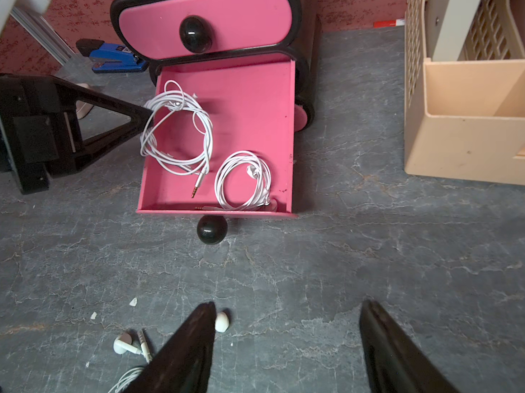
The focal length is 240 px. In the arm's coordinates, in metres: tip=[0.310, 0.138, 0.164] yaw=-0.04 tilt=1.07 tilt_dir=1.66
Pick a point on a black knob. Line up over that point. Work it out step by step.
Black knob: at (194, 29)
Where the gripper would land: (321, 338)
Gap right in the image ~ -0.084 m
Gap up in the image ~ 0.215 m
Image right, in the arm's axes = (cos(yaw), sin(yaw)) = (cos(-0.04), sin(-0.04)) = (0.999, -0.040)
Image up, in the arm's axes = (-sin(yaw), cos(yaw)) = (0.040, 0.999)
Move = gap right * image right + gap up * image up = -0.084 * (0.999, -0.040) + 0.215 * (0.040, 0.999) = (-0.075, 0.218) m
Target = tip + move = (0.310, 0.138) + (-0.075, 0.218) = (0.235, 0.356) m
Distance to move = sqrt((-0.075)**2 + 0.218**2) = 0.231 m
Lined up already (within 0.02 m)? 0.231 >= 0.02, so no
